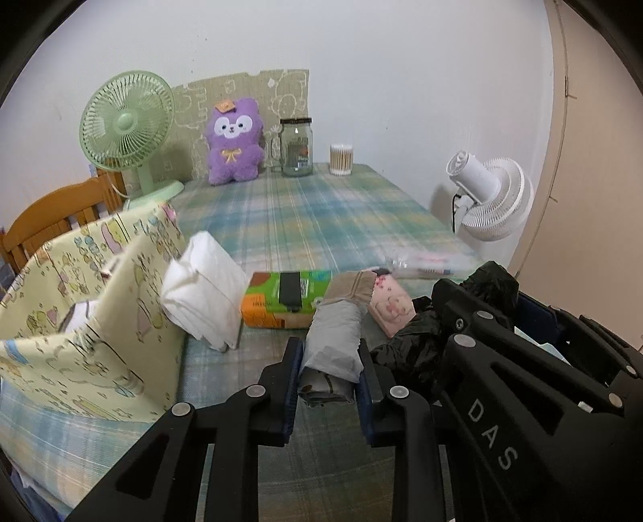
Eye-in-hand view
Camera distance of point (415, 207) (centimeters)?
40.9cm

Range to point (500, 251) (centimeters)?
101.4cm

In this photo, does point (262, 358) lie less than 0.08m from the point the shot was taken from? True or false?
false

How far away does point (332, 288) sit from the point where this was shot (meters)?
0.150m

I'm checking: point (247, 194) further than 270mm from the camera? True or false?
true

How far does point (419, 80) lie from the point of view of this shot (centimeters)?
50.5cm

